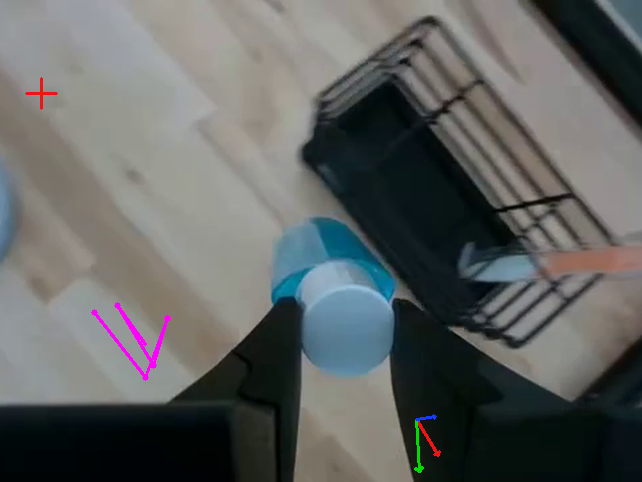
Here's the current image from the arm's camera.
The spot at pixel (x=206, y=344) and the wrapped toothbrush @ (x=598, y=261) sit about 232 mm from each other.
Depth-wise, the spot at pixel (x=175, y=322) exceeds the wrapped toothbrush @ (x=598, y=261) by 89 mm.
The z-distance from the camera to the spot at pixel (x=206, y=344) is 292 mm.
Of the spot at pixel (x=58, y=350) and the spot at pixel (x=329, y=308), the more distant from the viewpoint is the spot at pixel (x=58, y=350).
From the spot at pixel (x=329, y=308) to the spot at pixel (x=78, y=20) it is 311 mm.
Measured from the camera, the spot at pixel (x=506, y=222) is 310 mm away.
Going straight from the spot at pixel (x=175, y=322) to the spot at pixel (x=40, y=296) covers 92 mm.
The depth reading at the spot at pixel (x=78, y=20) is 294 mm.
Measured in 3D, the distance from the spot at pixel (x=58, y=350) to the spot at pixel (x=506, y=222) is 320 mm.
